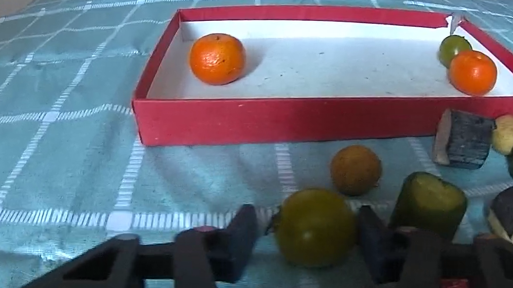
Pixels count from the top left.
will need to grip the brown round fruit located at (x=356, y=167), how wide is it
I need it in centimetres. No need to be exact. Say it as you would aloud.
Three centimetres.
Could you estimate how far the shallow red box is from the camera? I need it in centimetres. No need to be exact. Say it as you would aloud.
Thirty-one centimetres.
How far from the camera would you say the brown round fruit located at (x=356, y=167) is? I need it in centimetres. No need to be exact. Say it as you would aloud.
Eighteen centimetres.
